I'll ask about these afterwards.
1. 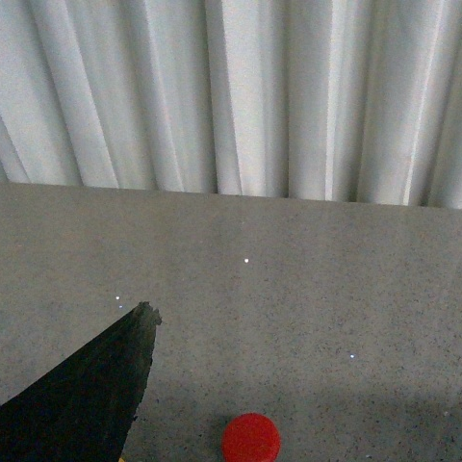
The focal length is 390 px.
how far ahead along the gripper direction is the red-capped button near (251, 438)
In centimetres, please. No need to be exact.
7
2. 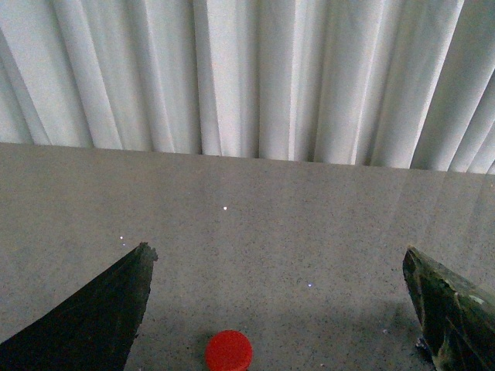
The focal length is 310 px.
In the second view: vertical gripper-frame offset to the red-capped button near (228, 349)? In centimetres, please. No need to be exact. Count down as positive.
16
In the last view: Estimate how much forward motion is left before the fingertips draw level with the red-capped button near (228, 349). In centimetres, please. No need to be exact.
7
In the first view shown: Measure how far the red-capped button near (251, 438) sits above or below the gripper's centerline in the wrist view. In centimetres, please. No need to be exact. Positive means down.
16
